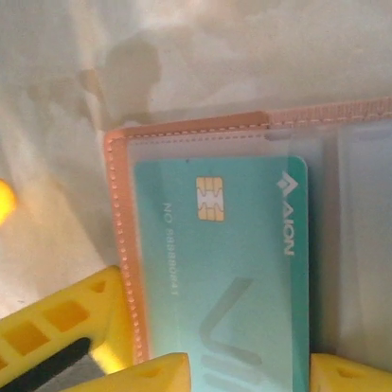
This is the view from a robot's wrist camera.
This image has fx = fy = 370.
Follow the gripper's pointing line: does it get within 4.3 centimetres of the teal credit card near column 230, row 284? Yes
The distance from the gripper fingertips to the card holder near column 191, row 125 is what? About 6.7 centimetres
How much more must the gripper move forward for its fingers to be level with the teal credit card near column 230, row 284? About 1.1 centimetres
